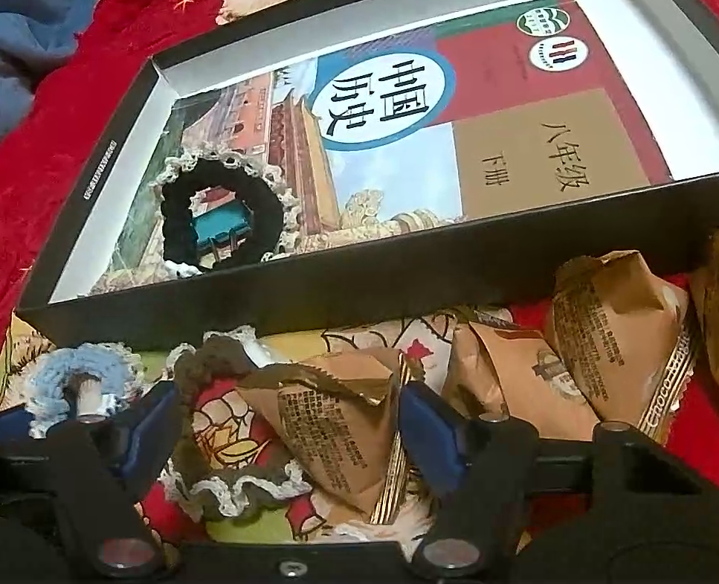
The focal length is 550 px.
From where the picture was taken, the surface at (383,444) is about 13.6 cm away.
Comparing how far the surface at (392,276) and the surface at (401,471) are from the camera, the nearer is the surface at (401,471).
The depth of the surface at (165,338) is 21.4 cm.
The camera is separated from the surface at (706,178) by 13.2 cm.
Measured from the camera, the surface at (126,232) is 27.5 cm away.
From the viewpoint of this photo, the surface at (422,362) is 17.9 cm away.
The vector from the surface at (706,178) to the surface at (401,471) has a length of 11.7 cm.
A string stretched from the surface at (392,276) to the surface at (422,362) would measure 3.0 cm.
